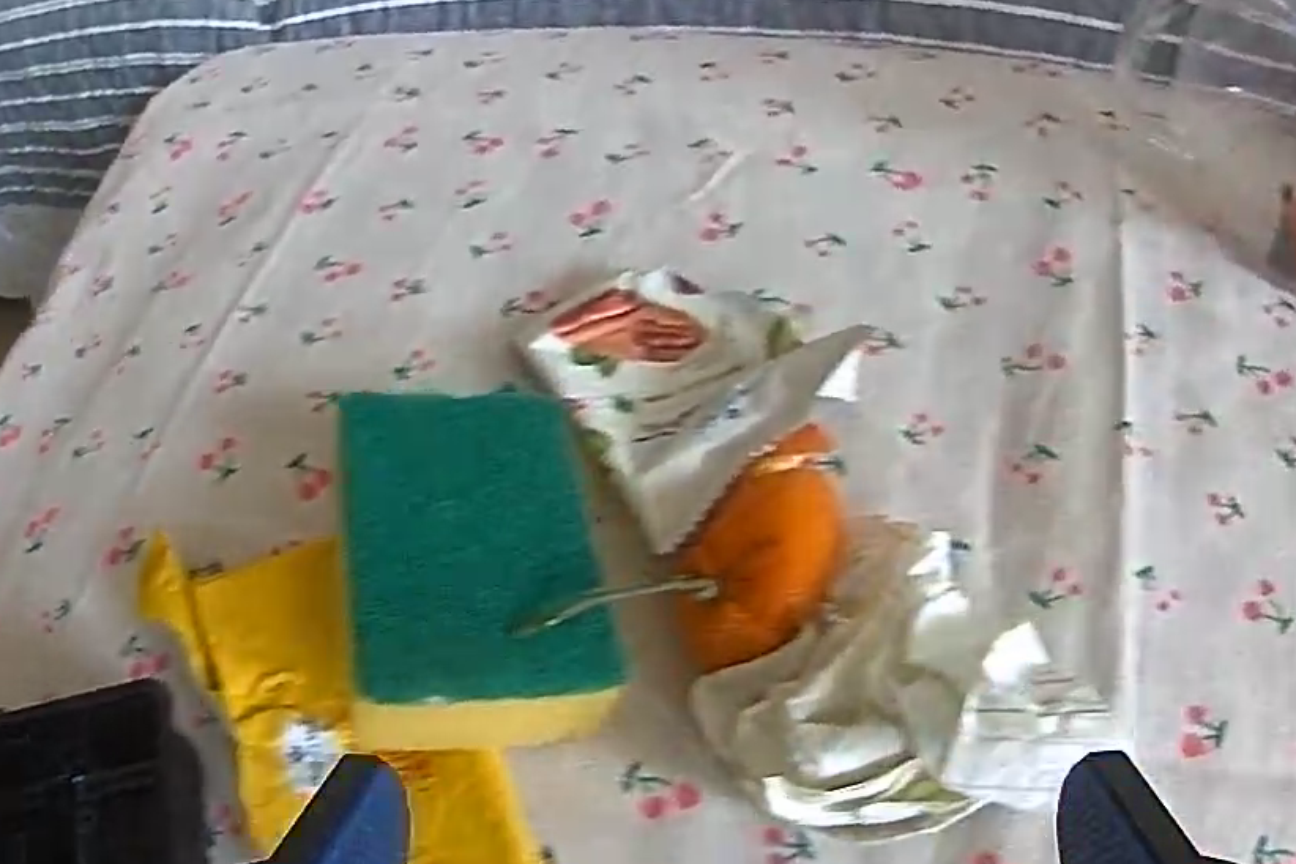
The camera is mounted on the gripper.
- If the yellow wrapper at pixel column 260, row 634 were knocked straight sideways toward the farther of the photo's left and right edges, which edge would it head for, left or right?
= right
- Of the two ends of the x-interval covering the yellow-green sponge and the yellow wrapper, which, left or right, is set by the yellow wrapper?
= left
